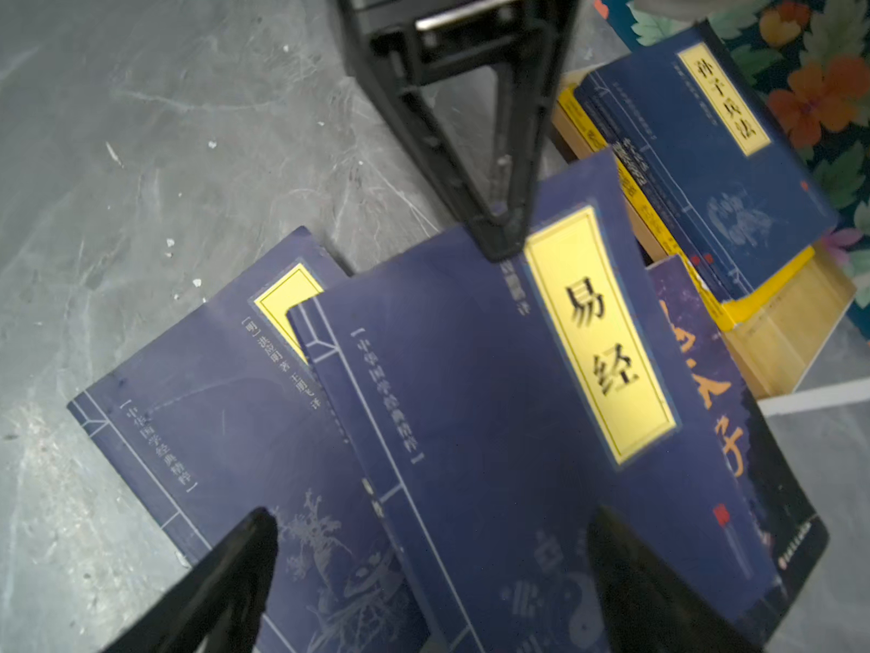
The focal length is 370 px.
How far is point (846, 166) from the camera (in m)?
0.371
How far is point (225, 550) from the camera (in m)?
0.075
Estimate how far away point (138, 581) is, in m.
0.154
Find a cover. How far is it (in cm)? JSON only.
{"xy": [709, 151], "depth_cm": 25.7}
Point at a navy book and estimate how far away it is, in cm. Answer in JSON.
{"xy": [510, 388], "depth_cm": 13.7}
